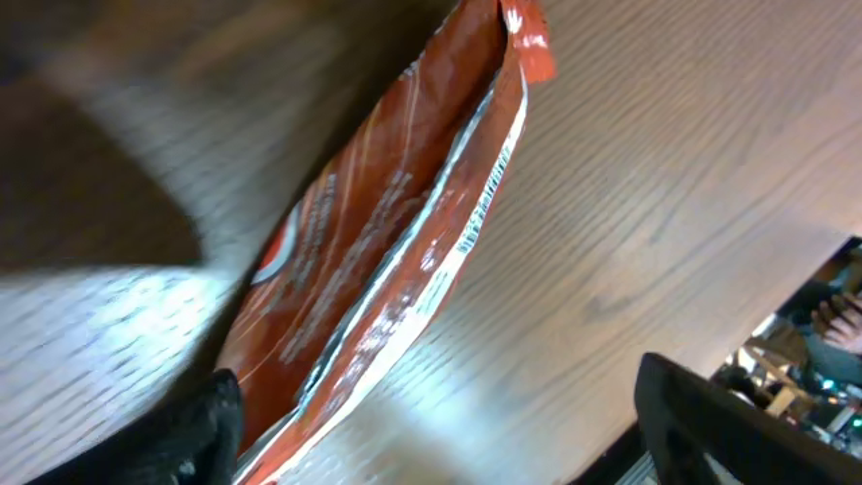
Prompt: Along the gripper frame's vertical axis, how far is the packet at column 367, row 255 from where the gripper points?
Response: Up: 22 millimeters

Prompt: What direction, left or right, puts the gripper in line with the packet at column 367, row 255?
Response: Left

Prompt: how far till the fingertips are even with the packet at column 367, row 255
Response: 27 millimeters

